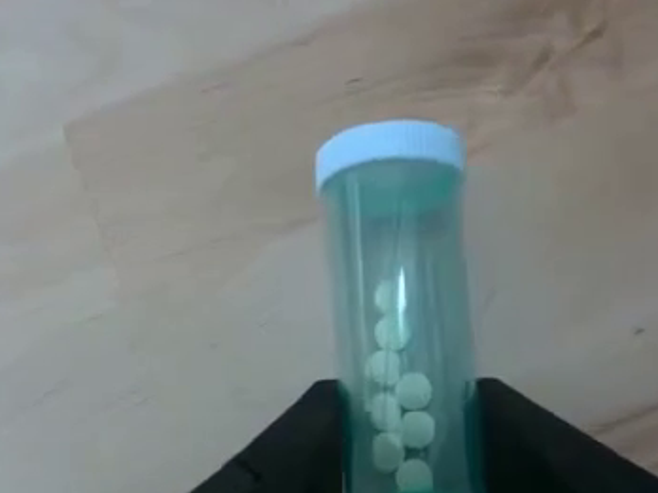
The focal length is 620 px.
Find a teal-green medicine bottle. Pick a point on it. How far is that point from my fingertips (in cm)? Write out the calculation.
Where the fingertips would meet: pixel (405, 411), depth ≈ 11.0 cm
Teal-green medicine bottle: pixel (390, 163), depth ≈ 10.1 cm
Forward = object depth - fingertip depth = 10.1 - 11.0 = -0.9 cm
Right of the fingertips ≈ -0.3 cm
Down from the fingertips ≈ -4.2 cm
Straight-line distance = √(forward² + right² + down²) = √((-0.9)² + (-0.3)² + (-4.2)²) = 4.3 cm
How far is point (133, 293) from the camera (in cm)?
11.6
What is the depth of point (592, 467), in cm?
7.2
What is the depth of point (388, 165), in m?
0.101
